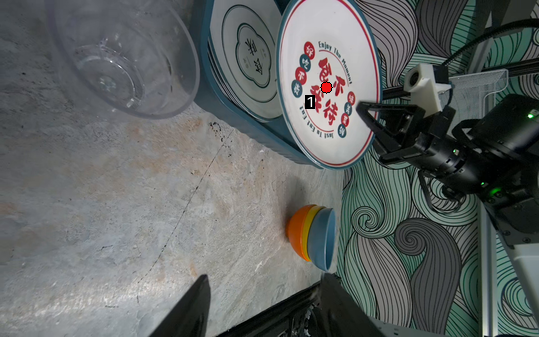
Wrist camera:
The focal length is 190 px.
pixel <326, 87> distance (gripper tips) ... 230 millimeters
